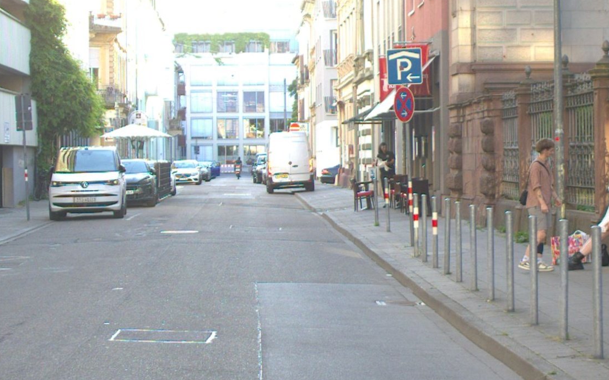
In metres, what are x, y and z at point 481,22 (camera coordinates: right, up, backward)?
(3.79, 3.56, -40.36)

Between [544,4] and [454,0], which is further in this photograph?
[454,0]

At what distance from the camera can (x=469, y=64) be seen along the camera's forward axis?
4169 cm

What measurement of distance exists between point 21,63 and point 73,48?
797cm

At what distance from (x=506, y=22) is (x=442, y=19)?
6.26m

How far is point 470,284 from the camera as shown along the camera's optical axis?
22191 millimetres

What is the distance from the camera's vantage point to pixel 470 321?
18320mm

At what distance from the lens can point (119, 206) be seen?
1901 inches

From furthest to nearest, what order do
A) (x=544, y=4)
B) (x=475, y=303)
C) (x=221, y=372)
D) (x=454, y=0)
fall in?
(x=454, y=0)
(x=544, y=4)
(x=475, y=303)
(x=221, y=372)

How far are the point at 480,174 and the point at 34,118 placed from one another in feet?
74.6

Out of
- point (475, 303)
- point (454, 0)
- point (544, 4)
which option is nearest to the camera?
point (475, 303)

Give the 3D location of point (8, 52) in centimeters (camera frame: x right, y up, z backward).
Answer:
(-837, 389, -5331)

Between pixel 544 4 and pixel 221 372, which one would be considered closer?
pixel 221 372

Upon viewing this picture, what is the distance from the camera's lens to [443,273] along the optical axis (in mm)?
24328

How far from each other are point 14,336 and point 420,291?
7472 mm

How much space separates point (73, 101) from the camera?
6494 cm

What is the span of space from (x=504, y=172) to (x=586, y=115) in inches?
291

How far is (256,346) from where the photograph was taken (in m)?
15.9

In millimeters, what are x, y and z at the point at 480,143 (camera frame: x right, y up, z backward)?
(3719, 978, -39842)

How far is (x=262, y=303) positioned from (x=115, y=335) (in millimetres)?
4149

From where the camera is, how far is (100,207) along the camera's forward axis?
48309 mm

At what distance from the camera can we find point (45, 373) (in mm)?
13508
